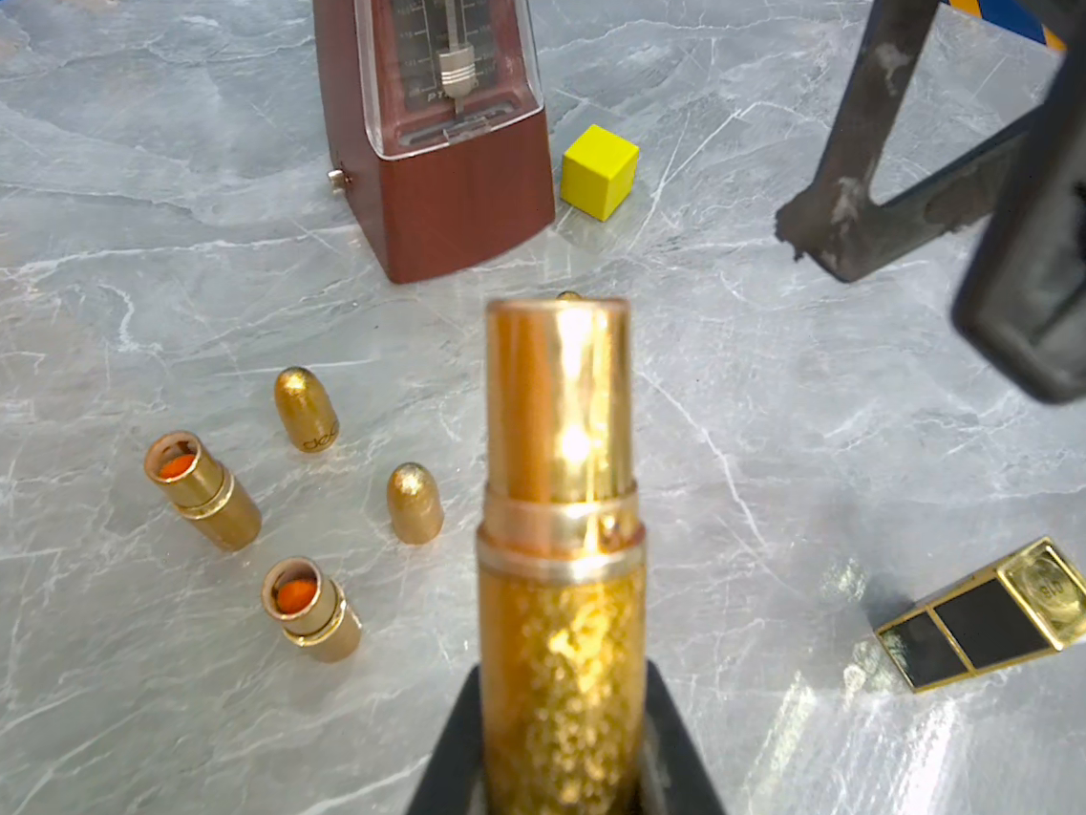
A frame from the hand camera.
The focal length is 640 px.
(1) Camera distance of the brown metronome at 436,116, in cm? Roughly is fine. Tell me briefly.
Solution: Roughly 27 cm from the viewpoint.
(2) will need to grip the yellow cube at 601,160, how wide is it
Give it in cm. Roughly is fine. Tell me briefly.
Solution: It's about 4 cm across.
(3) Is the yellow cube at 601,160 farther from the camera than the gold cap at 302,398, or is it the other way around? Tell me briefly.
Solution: The yellow cube, it's more distant.
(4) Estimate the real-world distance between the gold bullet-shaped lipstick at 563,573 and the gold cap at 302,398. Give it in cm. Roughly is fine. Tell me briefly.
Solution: That's roughly 20 cm.
